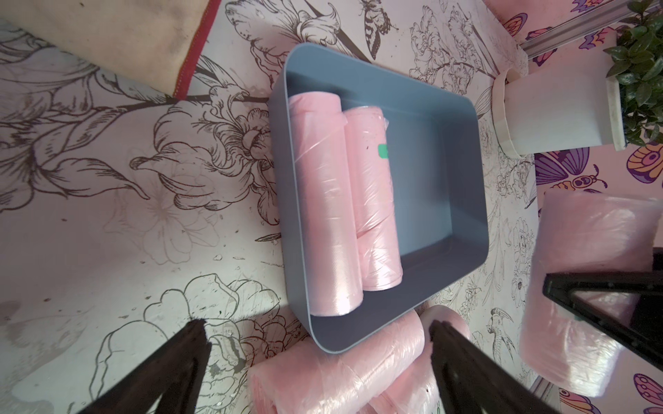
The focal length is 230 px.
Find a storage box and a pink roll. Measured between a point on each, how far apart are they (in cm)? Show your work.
Storage box: pixel (433, 147), depth: about 29.7 cm
Pink roll: pixel (371, 186), depth: about 16.5 cm
Gap in the image plane: about 12.2 cm
Depth gap = 29.7 - 16.5 = 13.2 cm
Straight-line distance = sqrt(gap in the image plane^2 + depth gap^2) = sqrt(12.2^2 + 13.2^2) = 18.0 cm
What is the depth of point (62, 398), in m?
0.106
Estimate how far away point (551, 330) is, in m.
0.157
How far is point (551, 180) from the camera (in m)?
0.583
